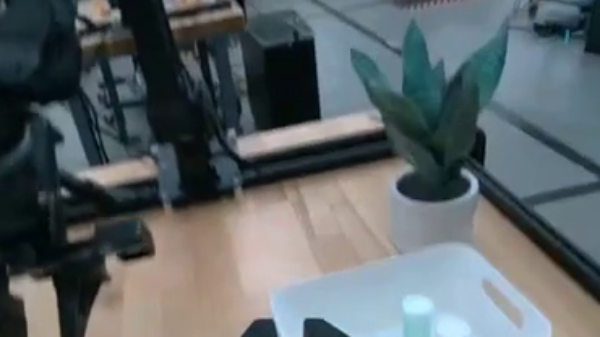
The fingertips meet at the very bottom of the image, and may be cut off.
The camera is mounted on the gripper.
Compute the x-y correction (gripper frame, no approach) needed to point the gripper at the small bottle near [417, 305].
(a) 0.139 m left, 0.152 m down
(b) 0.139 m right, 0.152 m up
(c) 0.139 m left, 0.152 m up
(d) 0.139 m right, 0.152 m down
d
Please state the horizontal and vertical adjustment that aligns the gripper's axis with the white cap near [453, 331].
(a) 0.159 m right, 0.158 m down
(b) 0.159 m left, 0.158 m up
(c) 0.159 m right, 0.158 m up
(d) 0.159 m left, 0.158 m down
a
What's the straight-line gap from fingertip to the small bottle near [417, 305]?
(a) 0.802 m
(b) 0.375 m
b
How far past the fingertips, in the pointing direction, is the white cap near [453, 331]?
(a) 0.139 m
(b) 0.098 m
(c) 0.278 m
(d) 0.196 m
c
